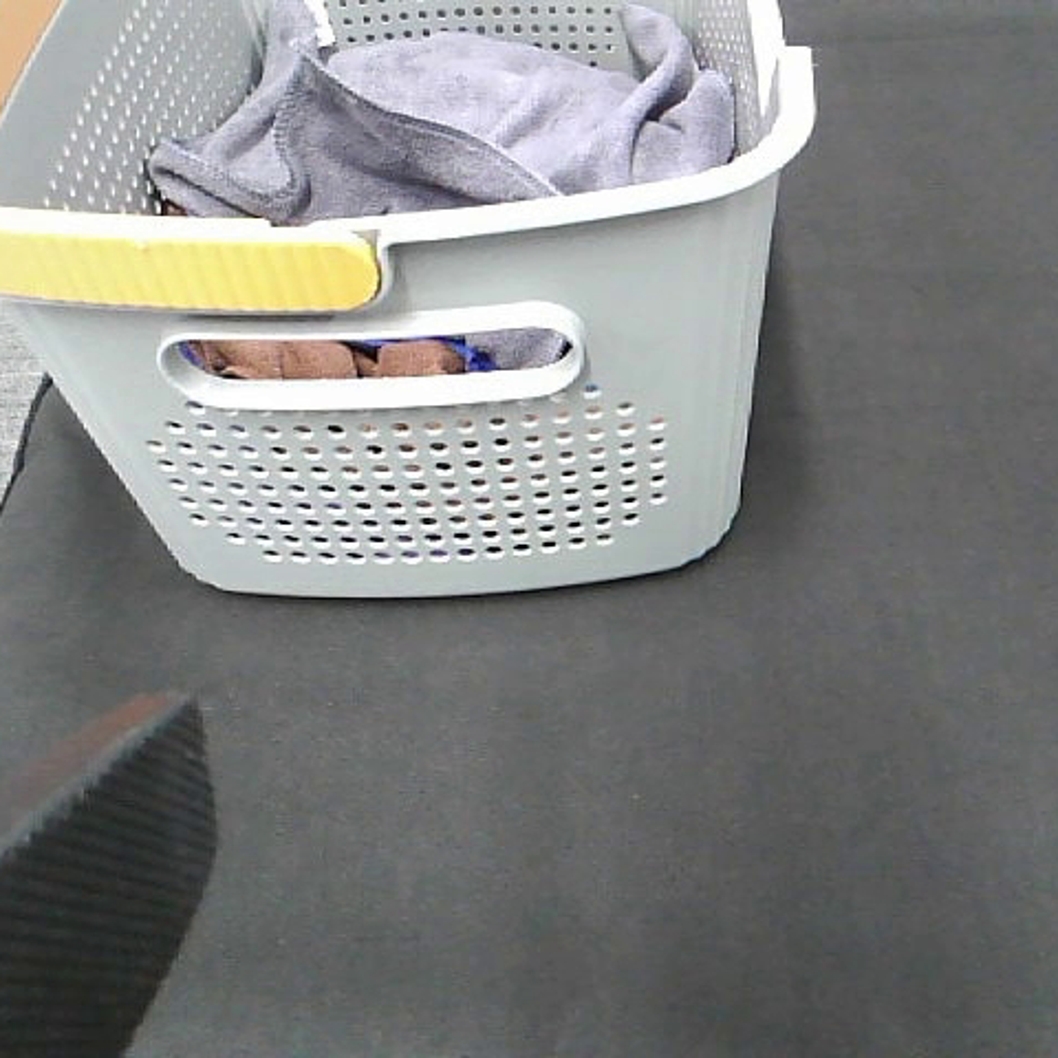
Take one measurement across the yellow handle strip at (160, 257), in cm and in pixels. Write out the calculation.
Actual size ≈ 2.4 cm
Edge pixels: (157, 308), (163, 220)
Apparent size = √((163 − 157)² + (308 − 220)²) = 88 px
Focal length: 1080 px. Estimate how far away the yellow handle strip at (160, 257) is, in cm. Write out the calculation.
Distance = focal length × actual size / apparent size = 1080 × 2.4 / 88 = 29.5 cm
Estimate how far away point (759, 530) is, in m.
0.451
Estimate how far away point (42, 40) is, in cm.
38.6
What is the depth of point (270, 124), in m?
0.508
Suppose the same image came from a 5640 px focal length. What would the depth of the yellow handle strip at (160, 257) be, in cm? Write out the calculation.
Distance = focal length × actual size / apparent size = 5640 × 2.4 / 88 = 153.8 cm
